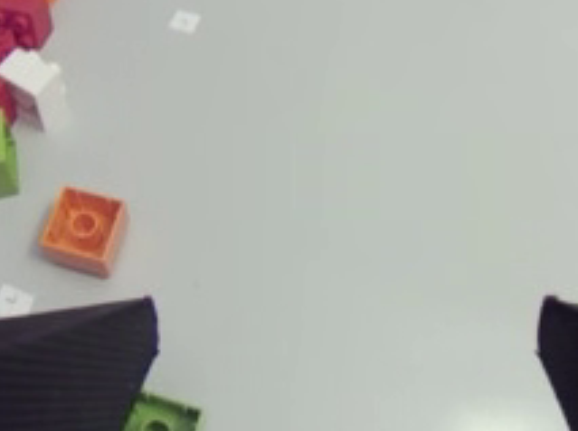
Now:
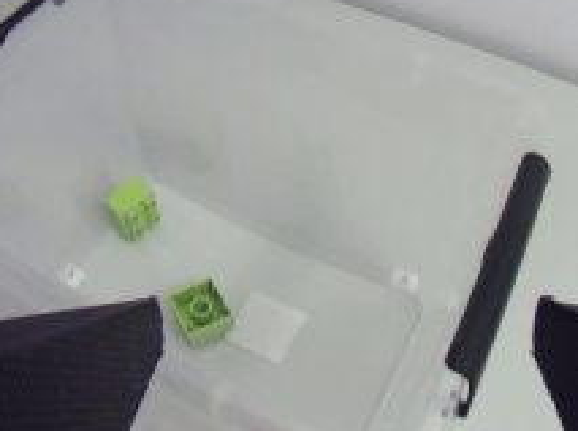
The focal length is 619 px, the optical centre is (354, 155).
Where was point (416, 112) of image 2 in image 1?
out of view
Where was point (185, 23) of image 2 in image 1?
out of view
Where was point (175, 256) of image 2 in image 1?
out of view
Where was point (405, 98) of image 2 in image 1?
out of view
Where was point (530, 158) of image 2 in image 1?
out of view
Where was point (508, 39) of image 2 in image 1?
out of view
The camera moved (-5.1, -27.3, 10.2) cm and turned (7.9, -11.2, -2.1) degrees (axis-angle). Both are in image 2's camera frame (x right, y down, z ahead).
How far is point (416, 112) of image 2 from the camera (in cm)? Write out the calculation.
In image 1: out of view, so can't triangulate
Depth ≈ 31.1 cm
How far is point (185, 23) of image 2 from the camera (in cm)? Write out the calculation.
In image 1: out of view, so can't triangulate
Depth ≈ 33.8 cm
